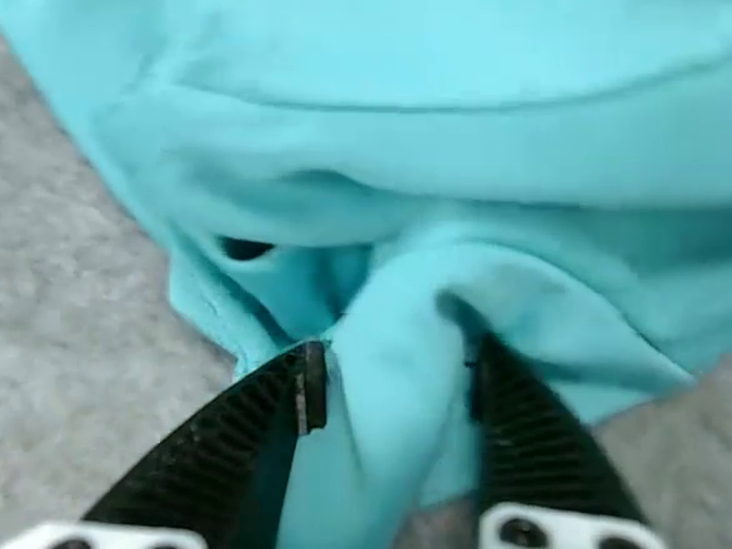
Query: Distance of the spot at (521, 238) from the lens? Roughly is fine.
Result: Close to 11 cm.
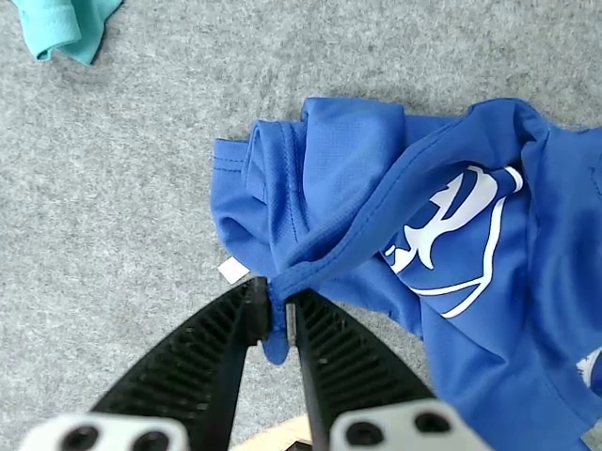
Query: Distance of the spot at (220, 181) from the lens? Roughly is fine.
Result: Close to 24 cm.
